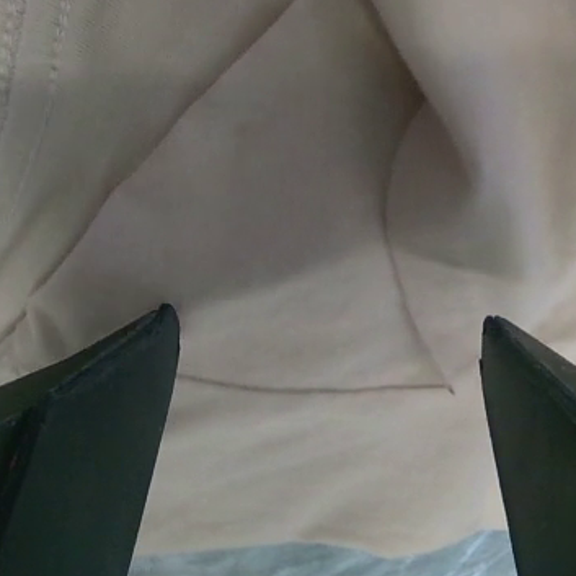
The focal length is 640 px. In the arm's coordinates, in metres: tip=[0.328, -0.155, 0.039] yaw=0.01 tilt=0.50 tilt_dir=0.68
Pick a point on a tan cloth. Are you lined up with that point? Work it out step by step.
Tan cloth: pixel (346, 108)
Going straight down, the gripper lands at: (291, 266)
Offset right in the image ≈ 0.015 m
Offset up in the image ≈ 0.043 m
Image right, in the arm's axes = (cos(yaw), sin(yaw)) = (cos(0.01), sin(0.01)) = (1.000, 0.010)
Image up, in the arm's axes = (-sin(yaw), cos(yaw)) = (-0.010, 1.000)
Move = offset right · image right + offset up · image up = 0.015 · (1.000, 0.010) + 0.043 · (-0.010, 1.000) = (0.015, 0.043) m
New position = tip + move = (0.328, -0.155) + (0.015, 0.043) = (0.343, -0.112) m
Distance to move = √(0.015² + 0.043²) = 0.046 m
Lined up (within 0.02 m)? 0.046 ≥ 0.02, so no
